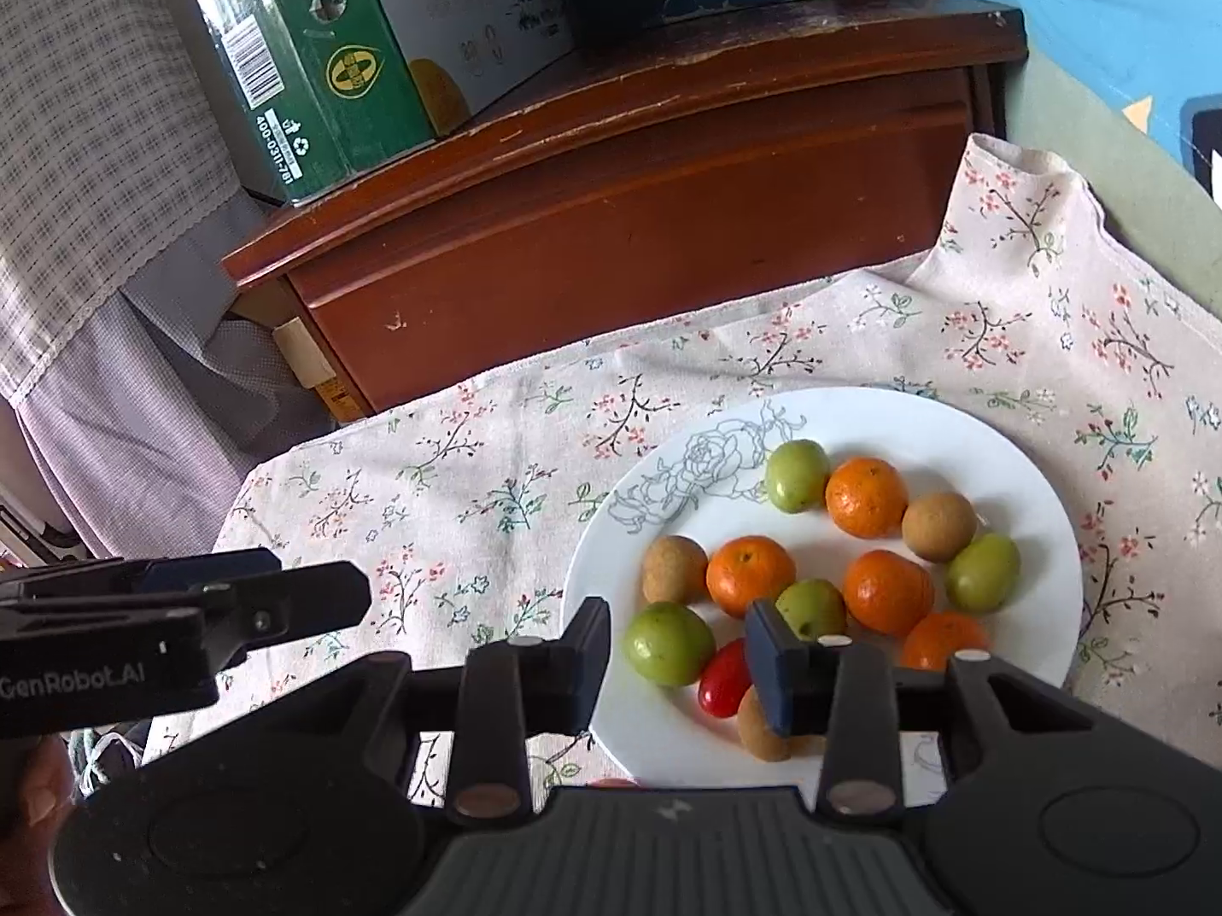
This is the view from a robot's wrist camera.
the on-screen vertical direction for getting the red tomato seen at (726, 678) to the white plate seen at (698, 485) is up
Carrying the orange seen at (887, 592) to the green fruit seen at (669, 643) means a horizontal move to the left in the frame.
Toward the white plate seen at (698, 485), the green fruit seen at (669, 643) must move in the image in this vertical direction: up.
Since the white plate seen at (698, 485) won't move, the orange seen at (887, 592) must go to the left in the image to meet it.
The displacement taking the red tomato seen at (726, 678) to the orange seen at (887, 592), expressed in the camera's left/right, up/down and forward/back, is 0.053 metres to the right, 0.030 metres up and 0.007 metres back.
